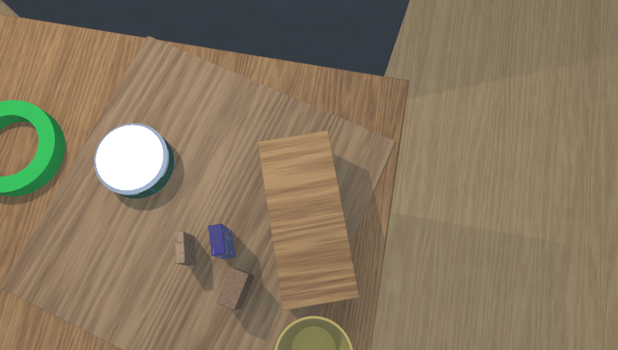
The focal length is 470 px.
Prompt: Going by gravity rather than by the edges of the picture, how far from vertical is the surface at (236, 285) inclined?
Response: 90°

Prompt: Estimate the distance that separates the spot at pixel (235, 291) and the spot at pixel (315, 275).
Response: 0.086 metres

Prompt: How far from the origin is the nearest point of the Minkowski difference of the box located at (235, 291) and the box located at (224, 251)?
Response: 0.014 metres

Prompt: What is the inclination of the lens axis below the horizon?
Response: 77°

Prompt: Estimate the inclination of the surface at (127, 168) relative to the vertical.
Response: 90°

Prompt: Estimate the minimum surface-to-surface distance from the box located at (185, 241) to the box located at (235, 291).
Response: 0.047 metres

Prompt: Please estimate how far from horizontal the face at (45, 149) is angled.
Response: 0°

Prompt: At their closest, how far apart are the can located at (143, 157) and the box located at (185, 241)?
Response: 0.064 metres

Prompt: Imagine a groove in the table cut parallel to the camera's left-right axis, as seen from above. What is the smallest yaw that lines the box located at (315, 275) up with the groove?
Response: 80°

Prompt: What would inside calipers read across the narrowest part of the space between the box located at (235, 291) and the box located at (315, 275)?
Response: 0.031 metres

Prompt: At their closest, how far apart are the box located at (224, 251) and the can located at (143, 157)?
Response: 0.087 metres

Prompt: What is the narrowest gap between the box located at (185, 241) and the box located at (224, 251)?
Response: 0.030 metres

